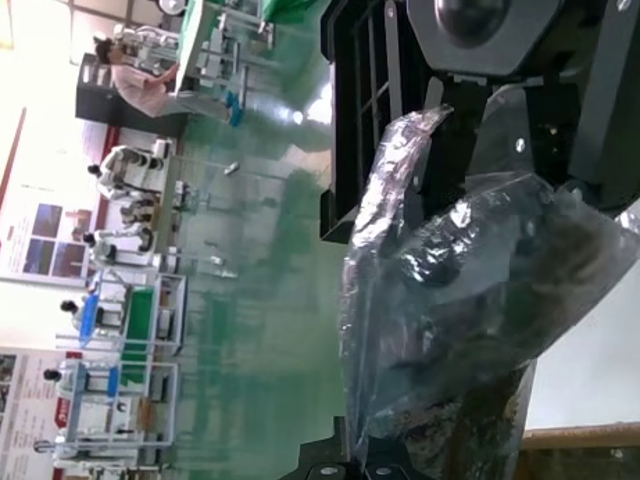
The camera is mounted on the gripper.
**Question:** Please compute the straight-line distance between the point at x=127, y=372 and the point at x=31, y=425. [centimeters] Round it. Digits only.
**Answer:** 150

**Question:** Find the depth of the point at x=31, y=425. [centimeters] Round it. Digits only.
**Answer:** 657

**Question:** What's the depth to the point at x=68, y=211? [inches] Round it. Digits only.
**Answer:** 293

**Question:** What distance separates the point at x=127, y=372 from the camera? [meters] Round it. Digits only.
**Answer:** 6.25

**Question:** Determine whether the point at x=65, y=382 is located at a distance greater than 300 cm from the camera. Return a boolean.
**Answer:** true

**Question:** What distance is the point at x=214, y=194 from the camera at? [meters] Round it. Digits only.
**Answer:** 6.49

